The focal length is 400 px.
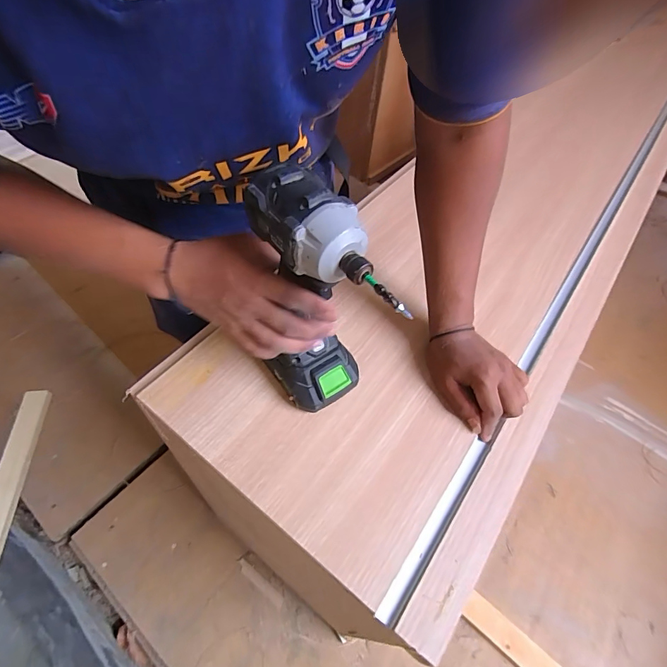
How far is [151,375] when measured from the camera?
460 mm

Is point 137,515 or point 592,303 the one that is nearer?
point 592,303

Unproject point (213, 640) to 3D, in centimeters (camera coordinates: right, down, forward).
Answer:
(-25.7, 65.0, 83.8)

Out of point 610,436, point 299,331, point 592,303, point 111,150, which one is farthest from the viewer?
point 610,436

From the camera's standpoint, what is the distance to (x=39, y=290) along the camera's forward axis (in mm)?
1328

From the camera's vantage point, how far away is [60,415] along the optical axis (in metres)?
1.087

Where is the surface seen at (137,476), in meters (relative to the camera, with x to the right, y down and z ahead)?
(-0.513, 0.373, 1.019)

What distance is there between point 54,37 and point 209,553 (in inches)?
40.11

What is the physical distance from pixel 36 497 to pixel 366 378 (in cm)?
97.5

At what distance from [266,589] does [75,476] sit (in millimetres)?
567

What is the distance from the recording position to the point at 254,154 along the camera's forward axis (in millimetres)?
305

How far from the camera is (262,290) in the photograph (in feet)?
1.138

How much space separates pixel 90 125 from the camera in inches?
8.96

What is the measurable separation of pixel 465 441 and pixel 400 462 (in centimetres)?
8.1

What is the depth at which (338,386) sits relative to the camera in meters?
0.432

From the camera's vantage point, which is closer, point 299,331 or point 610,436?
point 299,331

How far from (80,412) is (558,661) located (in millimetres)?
1300

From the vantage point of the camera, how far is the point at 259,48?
0.707 feet

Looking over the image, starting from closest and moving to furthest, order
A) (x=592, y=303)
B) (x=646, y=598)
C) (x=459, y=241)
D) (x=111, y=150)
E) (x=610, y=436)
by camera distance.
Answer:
1. (x=111, y=150)
2. (x=459, y=241)
3. (x=592, y=303)
4. (x=646, y=598)
5. (x=610, y=436)

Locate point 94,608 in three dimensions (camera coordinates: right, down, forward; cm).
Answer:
(-55.0, 63.1, 89.8)

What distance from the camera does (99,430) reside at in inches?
42.33

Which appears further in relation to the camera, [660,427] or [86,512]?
[660,427]

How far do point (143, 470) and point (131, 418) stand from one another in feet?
0.508
